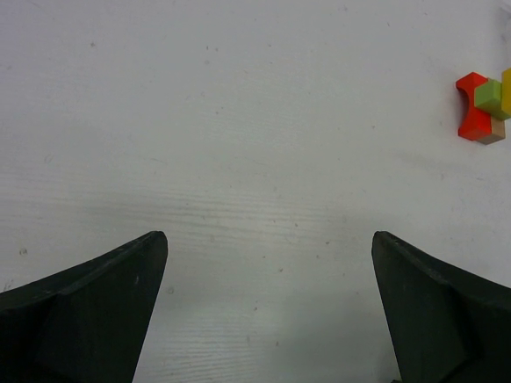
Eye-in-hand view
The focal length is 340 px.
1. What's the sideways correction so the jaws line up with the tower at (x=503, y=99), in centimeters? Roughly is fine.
25 centimeters right
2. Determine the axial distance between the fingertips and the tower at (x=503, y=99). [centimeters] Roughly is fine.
Approx. 25 centimeters
